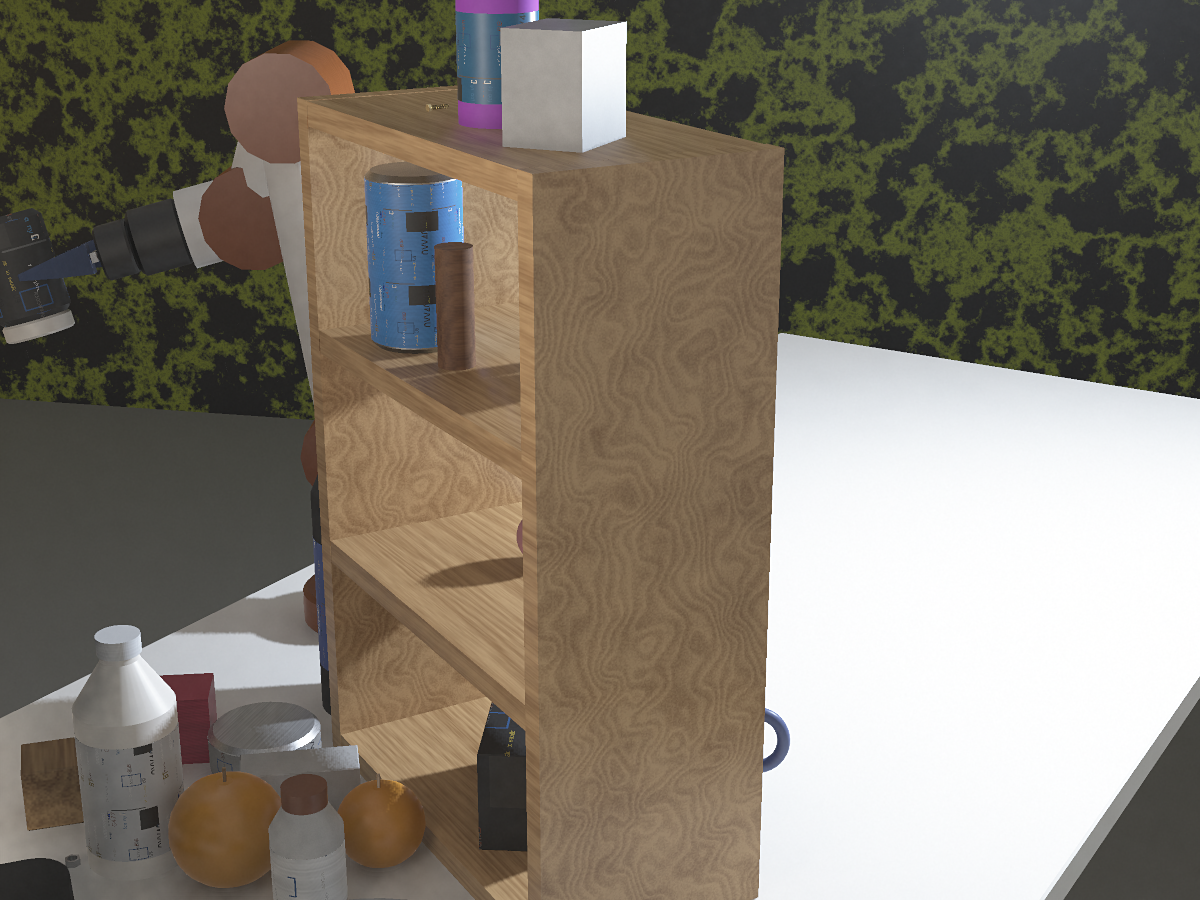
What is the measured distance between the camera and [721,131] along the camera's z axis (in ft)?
14.424

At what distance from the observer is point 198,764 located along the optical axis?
4.465 ft

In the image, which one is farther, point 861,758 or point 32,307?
point 32,307

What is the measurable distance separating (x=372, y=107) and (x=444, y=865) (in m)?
0.523

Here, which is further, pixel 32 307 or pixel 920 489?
pixel 920 489

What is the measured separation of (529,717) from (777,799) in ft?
1.050

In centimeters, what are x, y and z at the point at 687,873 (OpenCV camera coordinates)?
(5.7, 27.7, 115.0)

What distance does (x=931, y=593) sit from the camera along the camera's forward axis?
167.0 centimetres

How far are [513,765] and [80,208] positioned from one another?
3.988 meters

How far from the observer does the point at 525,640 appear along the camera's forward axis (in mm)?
1049

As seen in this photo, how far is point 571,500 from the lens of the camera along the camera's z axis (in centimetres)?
101.8

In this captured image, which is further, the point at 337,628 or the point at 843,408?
the point at 843,408

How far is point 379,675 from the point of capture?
137.2 cm

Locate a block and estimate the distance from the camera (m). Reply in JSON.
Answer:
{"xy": [563, 84], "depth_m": 1.003}

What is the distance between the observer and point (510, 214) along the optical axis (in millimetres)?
1316

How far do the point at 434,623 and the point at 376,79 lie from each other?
3.559 metres

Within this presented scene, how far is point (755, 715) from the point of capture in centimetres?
114.1

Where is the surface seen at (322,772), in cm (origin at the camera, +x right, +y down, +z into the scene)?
(-19.9, 23.1, 126.1)

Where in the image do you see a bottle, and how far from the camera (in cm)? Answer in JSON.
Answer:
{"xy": [307, 843], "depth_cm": 112.4}
